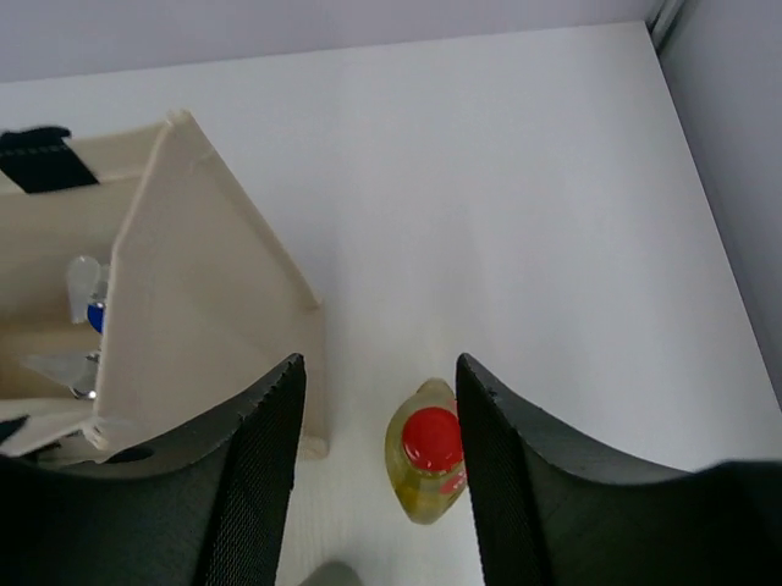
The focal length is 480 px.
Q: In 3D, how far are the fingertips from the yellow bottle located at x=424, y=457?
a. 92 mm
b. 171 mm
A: a
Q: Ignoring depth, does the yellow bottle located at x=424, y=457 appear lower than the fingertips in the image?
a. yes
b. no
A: a
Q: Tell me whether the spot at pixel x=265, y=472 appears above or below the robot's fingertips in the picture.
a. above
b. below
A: b
